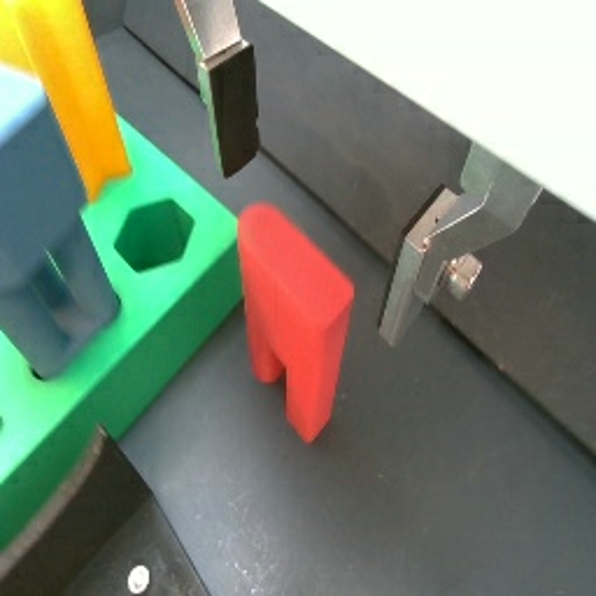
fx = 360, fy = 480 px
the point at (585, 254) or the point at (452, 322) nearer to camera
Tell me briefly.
The point at (585, 254), I think.

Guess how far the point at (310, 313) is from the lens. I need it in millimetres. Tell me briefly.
About 154 mm from the camera.

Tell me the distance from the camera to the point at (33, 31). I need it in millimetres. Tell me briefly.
Roughly 190 mm.

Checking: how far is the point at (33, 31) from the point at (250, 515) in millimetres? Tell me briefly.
The distance is about 231 mm.

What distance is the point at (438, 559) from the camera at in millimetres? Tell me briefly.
202 mm from the camera.

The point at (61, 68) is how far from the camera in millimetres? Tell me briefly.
Somewhere near 210 mm.

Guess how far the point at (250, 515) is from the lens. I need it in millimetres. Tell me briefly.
Estimated at 211 mm.

